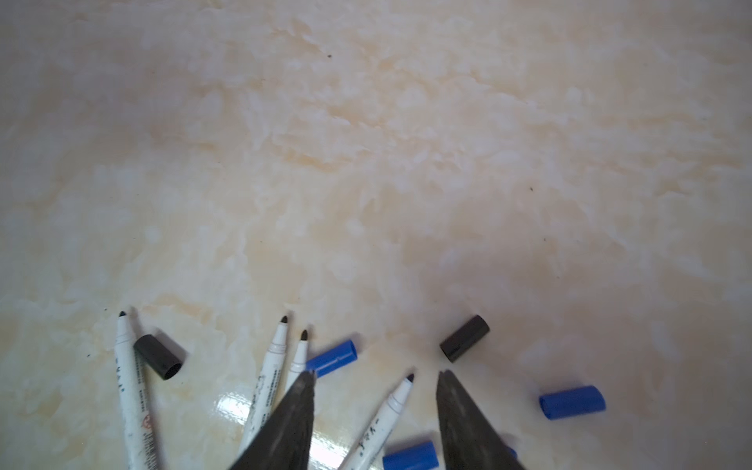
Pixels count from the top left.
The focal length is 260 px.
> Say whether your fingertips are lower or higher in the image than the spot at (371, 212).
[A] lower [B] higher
A
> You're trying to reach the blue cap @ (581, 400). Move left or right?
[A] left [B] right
B
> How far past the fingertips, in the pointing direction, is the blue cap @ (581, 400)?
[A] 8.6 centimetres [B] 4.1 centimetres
B
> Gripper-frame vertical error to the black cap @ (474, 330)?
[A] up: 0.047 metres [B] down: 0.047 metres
B
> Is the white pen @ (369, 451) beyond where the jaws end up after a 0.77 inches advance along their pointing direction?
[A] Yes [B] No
A
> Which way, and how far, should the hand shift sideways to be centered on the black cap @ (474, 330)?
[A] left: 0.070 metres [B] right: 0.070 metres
B
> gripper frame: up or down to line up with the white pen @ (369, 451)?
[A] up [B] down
B
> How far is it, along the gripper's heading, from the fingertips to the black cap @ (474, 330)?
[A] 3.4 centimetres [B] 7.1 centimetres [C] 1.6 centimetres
B
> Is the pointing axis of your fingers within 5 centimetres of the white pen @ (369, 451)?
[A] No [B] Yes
A
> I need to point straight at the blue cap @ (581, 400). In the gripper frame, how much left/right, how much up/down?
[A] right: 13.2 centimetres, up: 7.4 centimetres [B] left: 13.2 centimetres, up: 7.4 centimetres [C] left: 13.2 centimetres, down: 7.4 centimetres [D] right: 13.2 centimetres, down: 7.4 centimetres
D
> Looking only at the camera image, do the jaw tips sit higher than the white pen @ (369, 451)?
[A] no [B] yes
B
